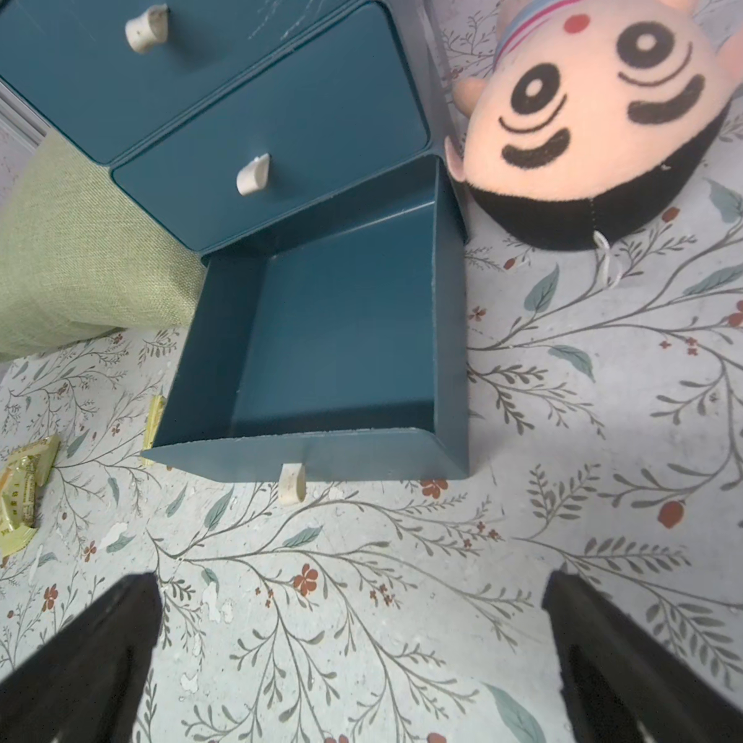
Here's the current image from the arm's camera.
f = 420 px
The distance from the fingertips to the plush toy at <597, 112> is 206 mm.
To center on the teal drawer chest at <263, 117>, the arm must translate left.
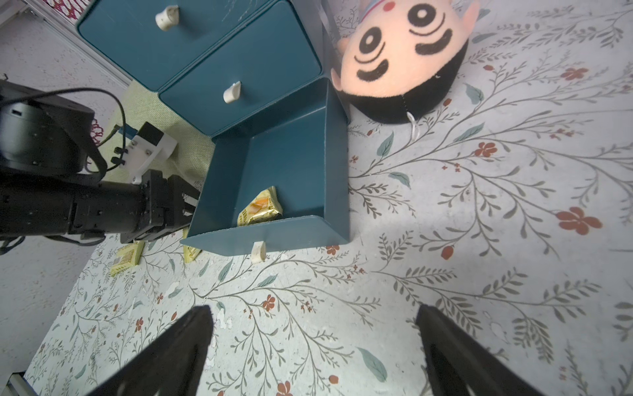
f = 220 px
The distance from the fingertips to the pulled-out bottom drawer at <284, 149> is 269 mm.
To center on the teal drawer chest at <260, 46>, the arm must translate left.
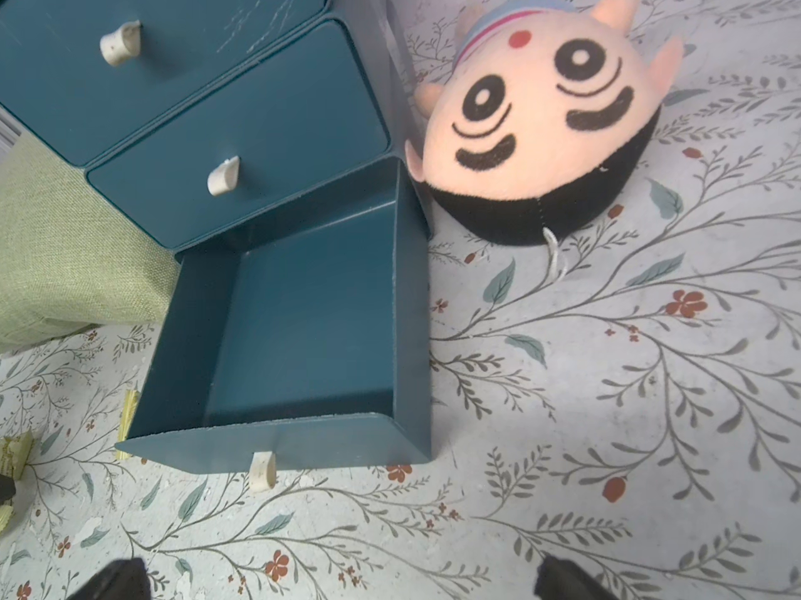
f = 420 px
The distance from the fingertips to the teal drawer chest at <219, 94> is 225 mm.
To center on the plush toy at <544, 110>, the arm must translate right.
